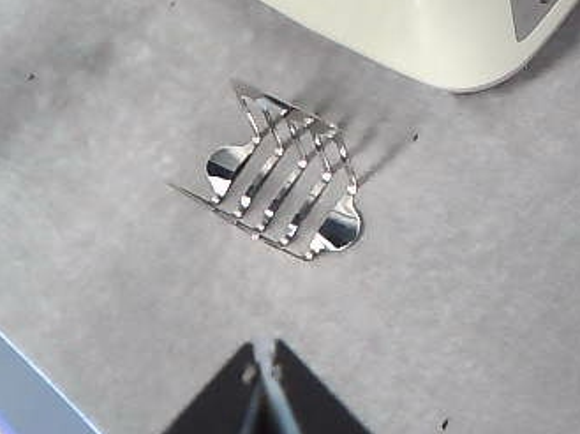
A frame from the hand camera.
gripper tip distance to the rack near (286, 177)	37.3 cm
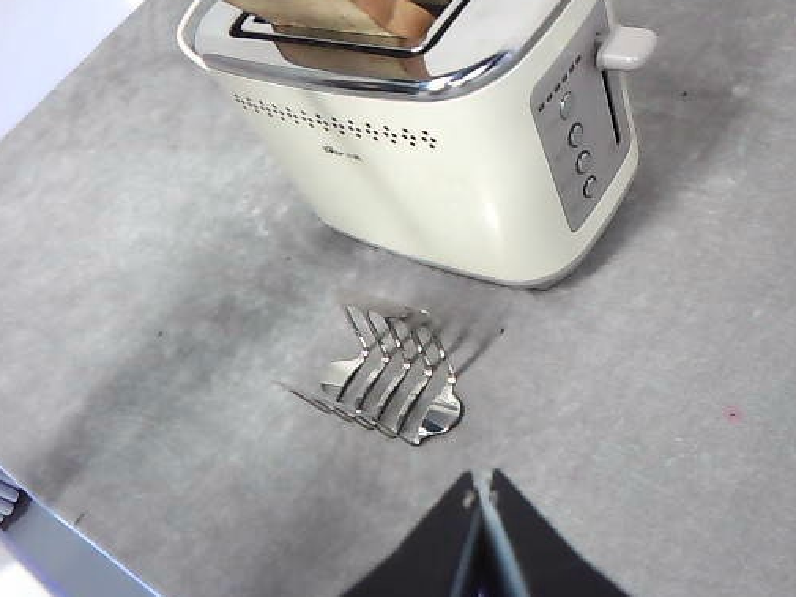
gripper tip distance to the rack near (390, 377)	37.0 cm
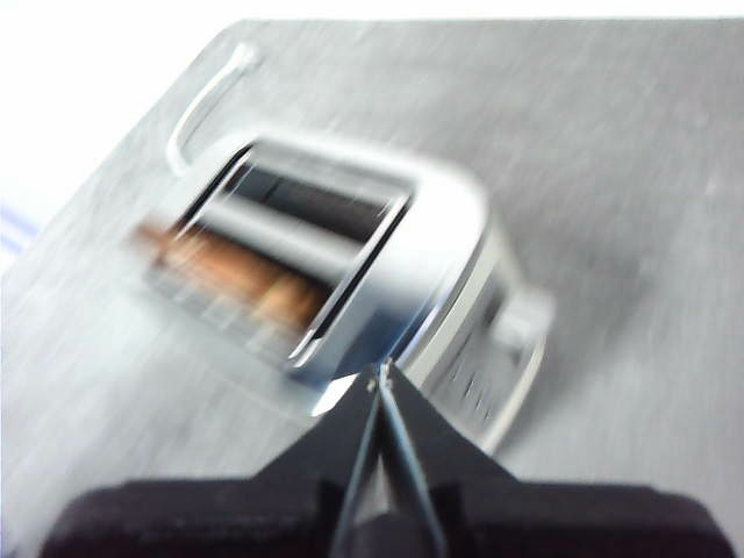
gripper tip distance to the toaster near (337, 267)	15.7 cm
